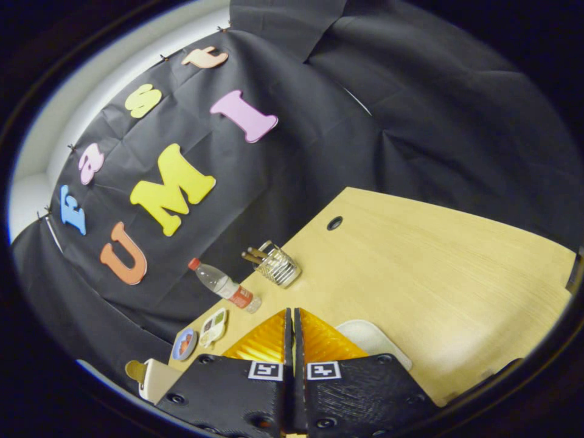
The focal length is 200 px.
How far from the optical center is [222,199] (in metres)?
0.78

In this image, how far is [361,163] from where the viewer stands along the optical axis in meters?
0.83

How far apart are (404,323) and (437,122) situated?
71.2 cm

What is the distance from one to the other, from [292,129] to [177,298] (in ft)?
3.51

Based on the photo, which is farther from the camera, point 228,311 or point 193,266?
point 228,311

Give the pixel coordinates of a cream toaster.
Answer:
(157, 379)

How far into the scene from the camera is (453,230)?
0.24 metres

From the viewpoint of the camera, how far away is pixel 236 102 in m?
0.68

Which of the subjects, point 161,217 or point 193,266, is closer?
point 193,266

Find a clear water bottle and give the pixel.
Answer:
[224, 285]

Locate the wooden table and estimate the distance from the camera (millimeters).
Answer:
[442, 274], 209 millimeters

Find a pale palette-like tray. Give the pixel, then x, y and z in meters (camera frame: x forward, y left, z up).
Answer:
(213, 326), at (0.536, 0.278, -0.420)

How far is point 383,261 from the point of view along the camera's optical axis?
0.33 meters

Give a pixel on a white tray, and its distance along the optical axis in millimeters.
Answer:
(373, 339), 197 millimeters

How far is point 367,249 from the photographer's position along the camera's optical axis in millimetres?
391

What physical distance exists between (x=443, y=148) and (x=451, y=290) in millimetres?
656

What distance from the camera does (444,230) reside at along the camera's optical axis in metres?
0.26

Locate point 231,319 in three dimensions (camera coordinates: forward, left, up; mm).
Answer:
(533, 201, -368)

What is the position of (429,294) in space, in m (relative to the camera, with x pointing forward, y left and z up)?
(0.202, -0.189, -0.121)

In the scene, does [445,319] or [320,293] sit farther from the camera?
[320,293]

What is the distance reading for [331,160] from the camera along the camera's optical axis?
815mm

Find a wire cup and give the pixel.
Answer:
(279, 265)

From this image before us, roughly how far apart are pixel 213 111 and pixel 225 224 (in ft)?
1.91
